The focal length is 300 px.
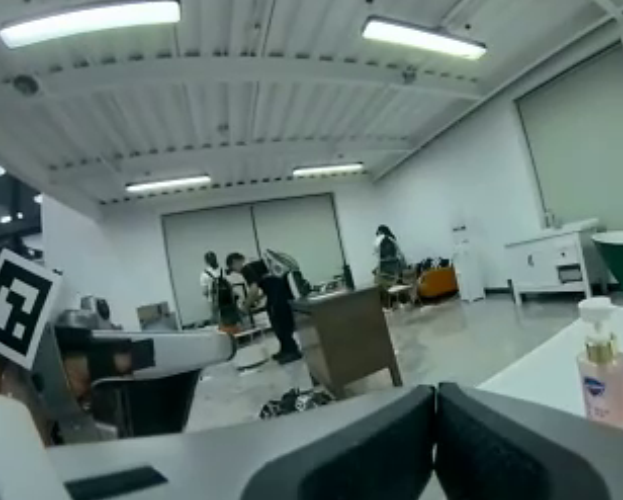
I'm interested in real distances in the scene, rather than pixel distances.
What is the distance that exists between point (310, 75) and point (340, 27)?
1.785 ft

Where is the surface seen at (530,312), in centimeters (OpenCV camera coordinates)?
(219.9, 70.3, 256.8)

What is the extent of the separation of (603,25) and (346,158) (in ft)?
13.720

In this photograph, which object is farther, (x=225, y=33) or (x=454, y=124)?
(x=454, y=124)

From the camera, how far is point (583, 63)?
202.5 cm

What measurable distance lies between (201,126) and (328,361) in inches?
129.98

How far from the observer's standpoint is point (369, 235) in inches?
211.91

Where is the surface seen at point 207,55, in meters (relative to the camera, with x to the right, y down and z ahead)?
(-1.018, -1.632, 2.558)

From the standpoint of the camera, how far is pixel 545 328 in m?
2.018

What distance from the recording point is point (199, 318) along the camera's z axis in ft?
18.155

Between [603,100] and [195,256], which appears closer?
[603,100]

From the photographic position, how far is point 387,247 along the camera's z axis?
4.908 metres

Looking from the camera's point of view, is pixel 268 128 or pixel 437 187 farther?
pixel 437 187

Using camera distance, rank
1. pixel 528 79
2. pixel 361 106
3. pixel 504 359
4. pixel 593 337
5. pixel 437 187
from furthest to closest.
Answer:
pixel 437 187, pixel 361 106, pixel 528 79, pixel 504 359, pixel 593 337

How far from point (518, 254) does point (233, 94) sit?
11.879 feet

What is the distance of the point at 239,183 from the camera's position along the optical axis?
561.1 cm

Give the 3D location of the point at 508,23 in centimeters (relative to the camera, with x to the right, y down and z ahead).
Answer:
(169.0, -226.2, 209.4)

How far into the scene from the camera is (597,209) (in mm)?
2225

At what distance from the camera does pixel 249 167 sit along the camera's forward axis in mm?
5174

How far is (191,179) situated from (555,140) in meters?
4.932

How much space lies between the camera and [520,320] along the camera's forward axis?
2.438 metres

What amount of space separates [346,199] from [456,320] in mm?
2946

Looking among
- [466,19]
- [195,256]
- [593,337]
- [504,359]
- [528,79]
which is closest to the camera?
[593,337]
